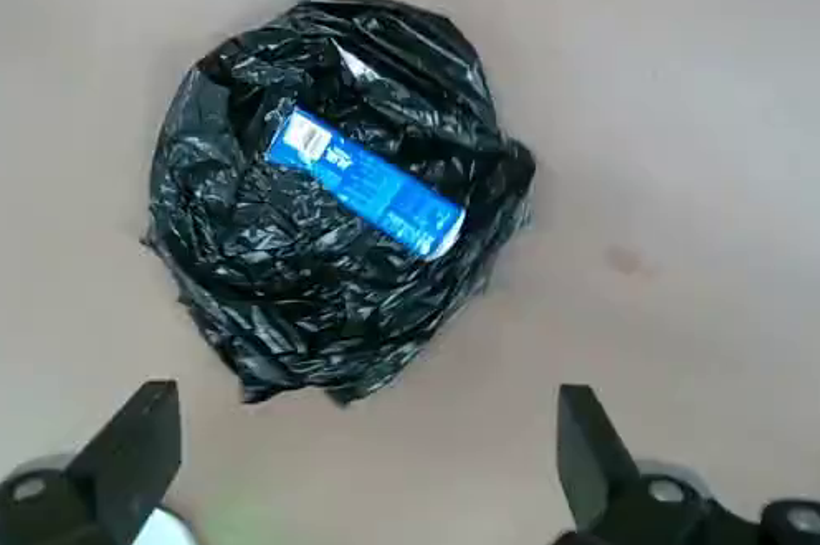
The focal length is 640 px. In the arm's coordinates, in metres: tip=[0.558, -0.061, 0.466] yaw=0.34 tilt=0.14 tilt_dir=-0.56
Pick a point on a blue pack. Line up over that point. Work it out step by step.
Blue pack: at (382, 194)
Going straight down, the gripper lands at: (363, 126)
Offset right in the picture ≈ 0.015 m
Offset up in the picture ≈ -0.053 m
Picture right, in the arm's axes = (cos(yaw), sin(yaw)) = (cos(0.34), sin(0.34)) = (0.943, 0.333)
Picture up, in the arm's axes = (-sin(yaw), cos(yaw)) = (-0.333, 0.943)
Move = offset right * picture right + offset up * picture up = 0.015 * (0.943, 0.333) + (-0.053) * (-0.333, 0.943) = (0.032, -0.045) m
New position = tip + move = (0.558, -0.061) + (0.032, -0.045) = (0.590, -0.106) m
Length of the move = sqrt(0.032^2 + (-0.045)^2) = 0.055 m
Lined up before the move (within 0.02 m)? 0.055 >= 0.02, so no
